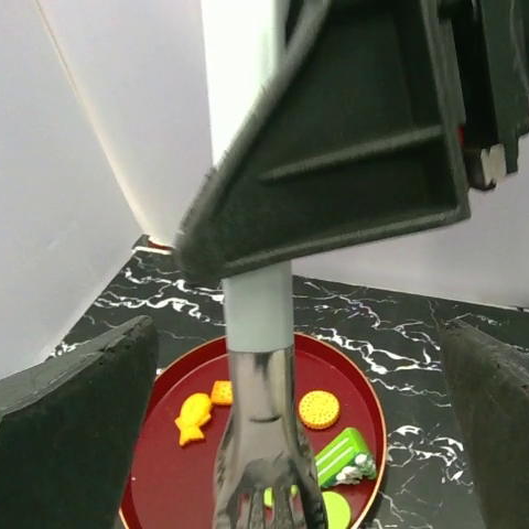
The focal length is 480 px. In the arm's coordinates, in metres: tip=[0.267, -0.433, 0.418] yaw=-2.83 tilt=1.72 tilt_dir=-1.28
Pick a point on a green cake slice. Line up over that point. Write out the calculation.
Green cake slice: pixel (344, 462)
Spot straight below the gripper: (297, 325)
Gap right in the image ≈ 0.013 m
Gap up in the image ≈ 0.134 m (measured parallel to the ground, though from here the point appears below the landing spot)
Image right, in the arm's axes = (cos(yaw), sin(yaw)) = (cos(-2.83), sin(-2.83)) = (-0.952, -0.307)
Image up, in the arm's axes = (-sin(yaw), cos(yaw)) = (0.307, -0.952)
Move = gap right × image right + gap up × image up = 0.013 × (-0.952, -0.307) + 0.134 × (0.307, -0.952) = (0.029, -0.132) m
Goal = tip + move = (0.267, -0.433) + (0.029, -0.132) = (0.296, -0.565) m
Distance to move = √(0.029² + (-0.132)²) = 0.135 m
Already lined up (within 0.02 m)? 0.135 ≥ 0.02, so no
